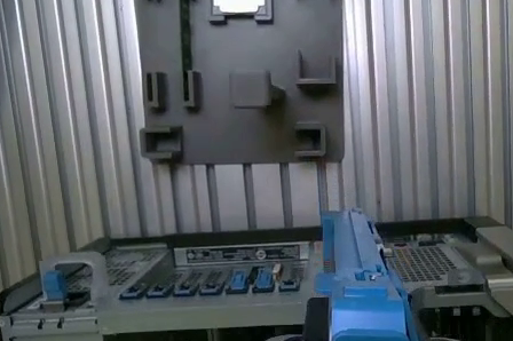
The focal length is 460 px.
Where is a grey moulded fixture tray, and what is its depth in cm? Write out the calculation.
Pixel: (241, 25)
Edge pixels: (141, 56), (342, 53)
Size in the image = √((342 - 141)² + (56 - 53)²) = 201 px
True size ≈ 20.2 cm
Depth = focal length × true size / size in the image = 460 × 20.2 / 201 = 46.2 cm
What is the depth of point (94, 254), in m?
0.35
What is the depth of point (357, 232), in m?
0.19
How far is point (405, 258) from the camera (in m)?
0.40
